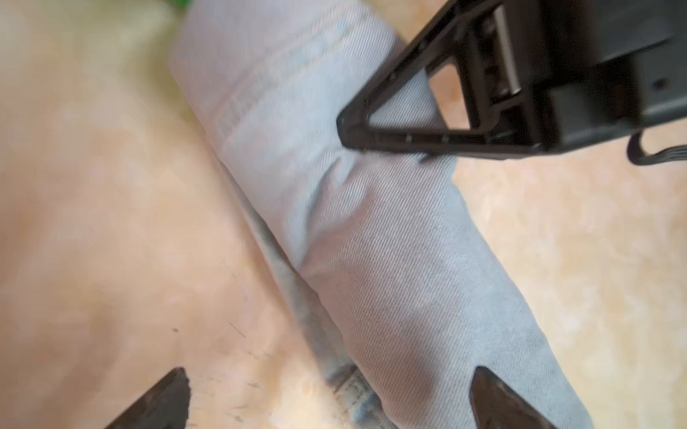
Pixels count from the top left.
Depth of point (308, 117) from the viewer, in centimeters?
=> Approx. 13.5 centimeters.
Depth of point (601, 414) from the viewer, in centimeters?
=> Approx. 19.5 centimeters.
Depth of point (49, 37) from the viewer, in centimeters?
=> Approx. 16.8 centimeters.
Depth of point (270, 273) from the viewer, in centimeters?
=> Approx. 16.7 centimeters.
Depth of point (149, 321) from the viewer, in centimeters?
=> Approx. 14.9 centimeters.
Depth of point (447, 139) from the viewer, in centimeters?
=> Approx. 12.1 centimeters.
